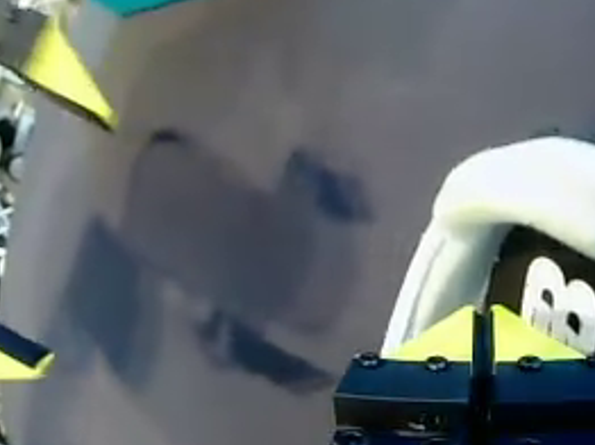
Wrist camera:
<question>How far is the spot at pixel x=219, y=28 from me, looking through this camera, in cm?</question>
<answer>It's 38.5 cm away.</answer>
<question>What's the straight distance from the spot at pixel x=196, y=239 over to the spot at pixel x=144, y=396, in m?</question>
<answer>Somewhere around 0.143 m.</answer>
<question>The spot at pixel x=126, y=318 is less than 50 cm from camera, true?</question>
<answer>Yes.</answer>
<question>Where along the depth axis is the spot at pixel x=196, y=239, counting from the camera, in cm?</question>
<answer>Its depth is about 34.2 cm.</answer>
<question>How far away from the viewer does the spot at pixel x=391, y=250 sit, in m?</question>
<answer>The depth is 0.239 m.</answer>
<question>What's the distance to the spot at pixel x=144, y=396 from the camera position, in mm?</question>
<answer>I'd say 363 mm.</answer>
